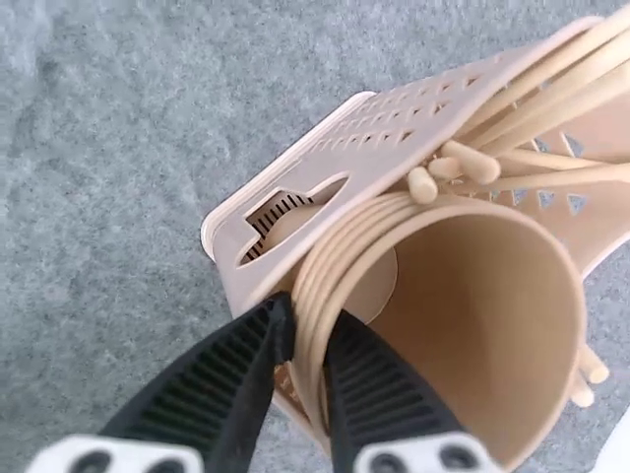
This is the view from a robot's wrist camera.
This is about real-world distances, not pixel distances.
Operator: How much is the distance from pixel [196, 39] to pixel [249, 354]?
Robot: Somewhere around 15.6 centimetres.
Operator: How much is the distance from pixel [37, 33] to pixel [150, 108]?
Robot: Somewhere around 5.2 centimetres.
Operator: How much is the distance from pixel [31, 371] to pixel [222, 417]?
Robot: Somewhere around 19.2 centimetres.
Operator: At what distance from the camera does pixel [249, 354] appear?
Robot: The depth is 10.4 centimetres.
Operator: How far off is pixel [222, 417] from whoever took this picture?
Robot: Roughly 8.8 centimetres from the viewpoint.
